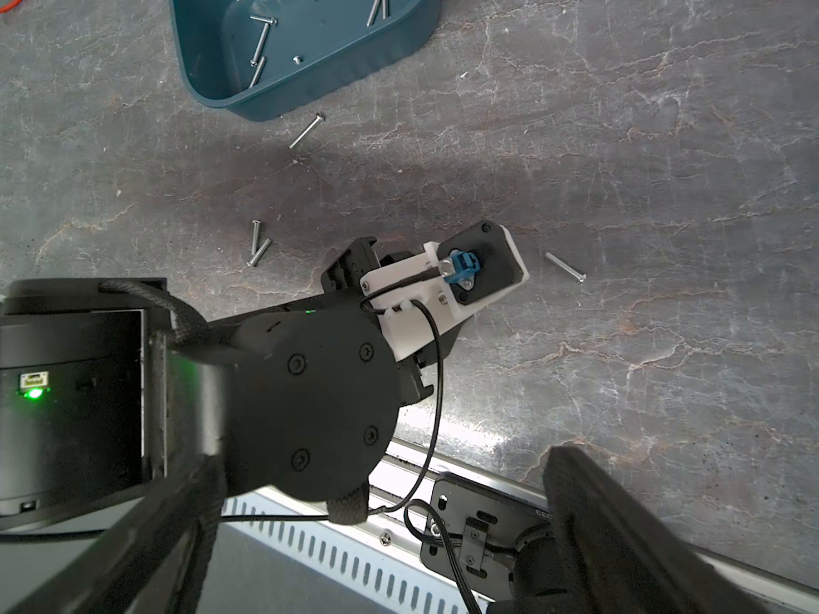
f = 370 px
Query: Project the fingertip-to-screw at (549,255) vector onto the approach axis: how long is it? Round it. Use a full sentence.
Result: In the pointing direction, the distance still to close between the jaws and the screw at (549,255) is 21 cm.
Query: What's the lateral misalignment of the screw at (549,255) relative to the jaws? Round it. Use a full sentence.
Result: Seen from the wrist camera, the screw at (549,255) is offset from the fingertips by 13 cm right.
